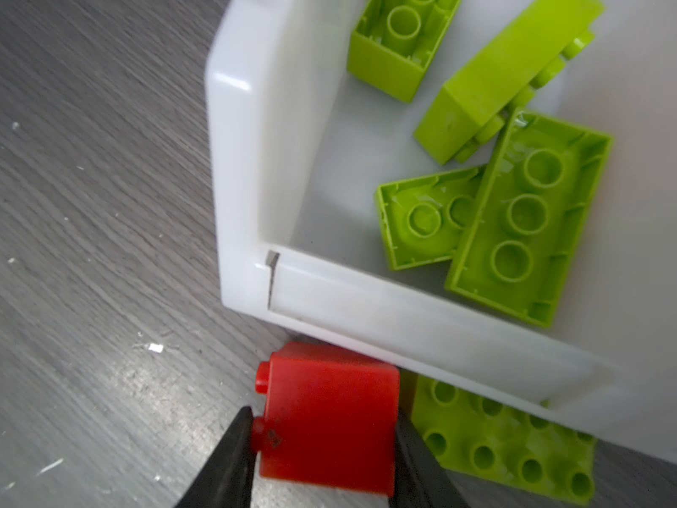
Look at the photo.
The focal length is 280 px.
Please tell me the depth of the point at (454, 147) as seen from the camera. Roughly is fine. 113mm
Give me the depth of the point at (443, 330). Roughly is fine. 79mm
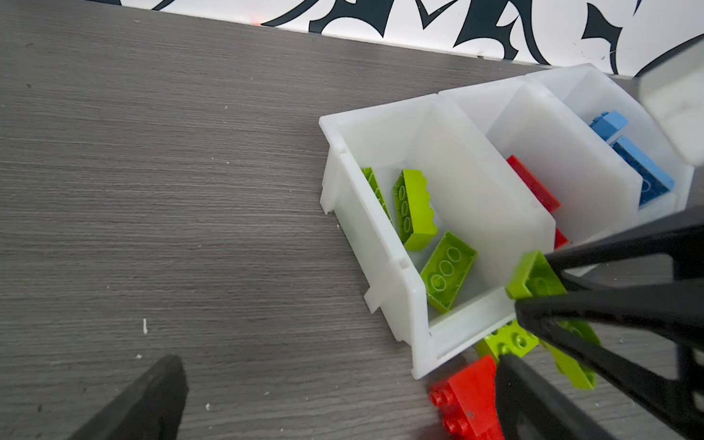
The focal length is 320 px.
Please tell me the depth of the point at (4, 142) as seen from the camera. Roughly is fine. 261mm
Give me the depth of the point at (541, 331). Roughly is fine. 175mm
